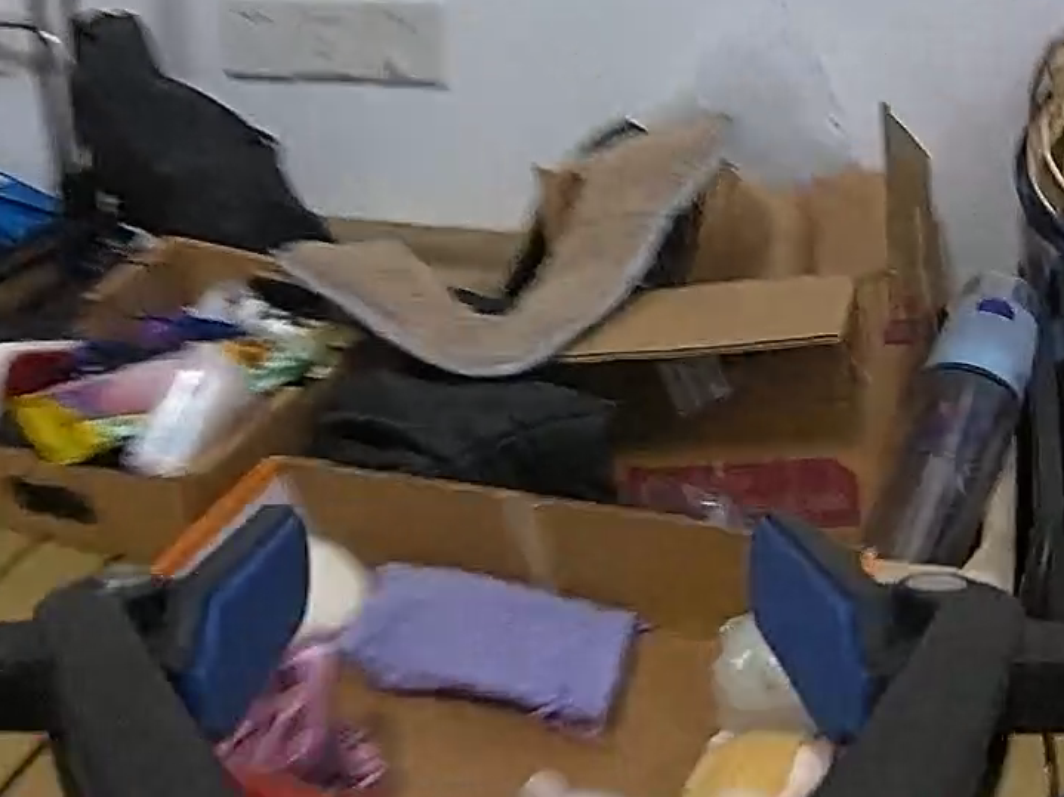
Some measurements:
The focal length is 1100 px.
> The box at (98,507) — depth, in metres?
approx. 0.601 metres
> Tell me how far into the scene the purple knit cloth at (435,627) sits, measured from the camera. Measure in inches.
approx. 20.2 inches
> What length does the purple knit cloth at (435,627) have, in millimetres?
approx. 131 millimetres
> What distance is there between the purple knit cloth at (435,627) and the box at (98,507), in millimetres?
approx. 229 millimetres
